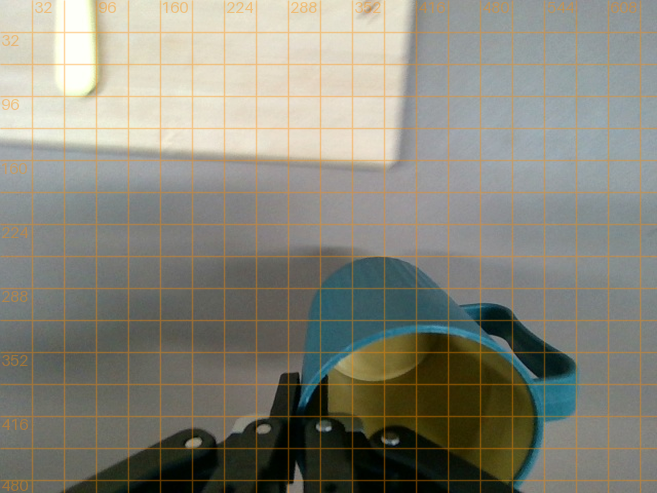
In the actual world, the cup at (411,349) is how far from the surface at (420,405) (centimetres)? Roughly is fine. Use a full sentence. The distance separating the cup at (411,349) and the surface at (420,405) is roughly 3 cm.
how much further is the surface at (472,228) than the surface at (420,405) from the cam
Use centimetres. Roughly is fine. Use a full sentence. Subtracting the depth of the surface at (420,405) from that of the surface at (472,228) gives 8 cm.
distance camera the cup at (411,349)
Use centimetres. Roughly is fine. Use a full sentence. The cup at (411,349) has a depth from the camera of 22 cm.
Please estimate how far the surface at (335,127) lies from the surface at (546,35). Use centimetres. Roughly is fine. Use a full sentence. The direct distance between the surface at (335,127) and the surface at (546,35) works out to 15 cm.
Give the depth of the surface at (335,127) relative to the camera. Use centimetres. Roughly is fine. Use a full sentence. The distance between the lens and the surface at (335,127) is 26 cm.
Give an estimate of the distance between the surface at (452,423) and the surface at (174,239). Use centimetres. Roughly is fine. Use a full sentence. The direct distance between the surface at (452,423) and the surface at (174,239) works out to 22 cm.
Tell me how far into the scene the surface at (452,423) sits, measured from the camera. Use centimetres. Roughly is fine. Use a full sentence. The surface at (452,423) appears at a camera distance of 18 cm.
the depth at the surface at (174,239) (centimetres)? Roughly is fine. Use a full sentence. The distance between the camera and the surface at (174,239) comes out to 29 cm.
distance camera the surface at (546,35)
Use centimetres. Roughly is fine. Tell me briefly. The camera depth at the surface at (546,35) is 25 cm.
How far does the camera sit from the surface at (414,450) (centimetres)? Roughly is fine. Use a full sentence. Seen from the camera, the surface at (414,450) lies at a depth of 10 cm.
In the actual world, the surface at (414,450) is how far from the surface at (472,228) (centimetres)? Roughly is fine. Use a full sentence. The surface at (414,450) and the surface at (472,228) are 20 cm apart.
